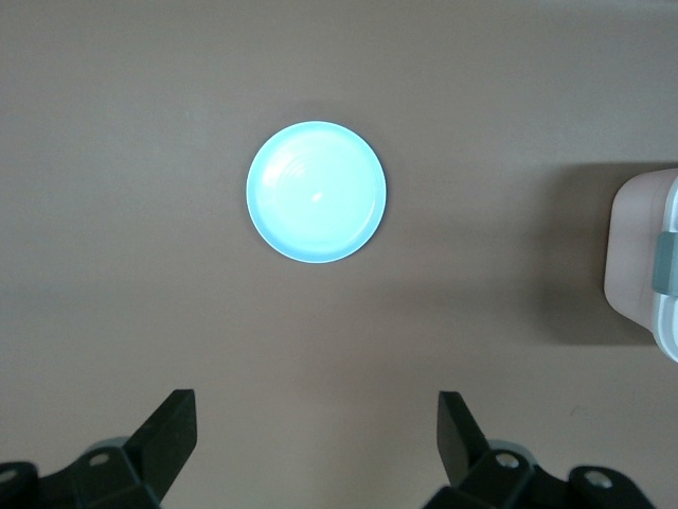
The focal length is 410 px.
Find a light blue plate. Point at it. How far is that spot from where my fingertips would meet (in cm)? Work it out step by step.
Where the fingertips would meet: at (316, 414), depth ≈ 16.4 cm
Light blue plate: at (316, 190), depth ≈ 55.3 cm
Forward = object depth − fingertip depth = 55.3 − 16.4 = 38.9 cm
Right of the fingertips ≈ -2.5 cm
Down from the fingertips ≈ -15.4 cm
Straight-line distance = √(forward² + right² + down²) = √(38.9² + (-2.5)² + (-15.4)²) = 41.9 cm
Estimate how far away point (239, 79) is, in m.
0.536
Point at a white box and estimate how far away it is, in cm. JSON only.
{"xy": [642, 259], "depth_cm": 47.6}
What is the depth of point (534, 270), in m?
0.575
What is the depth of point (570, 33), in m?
0.526
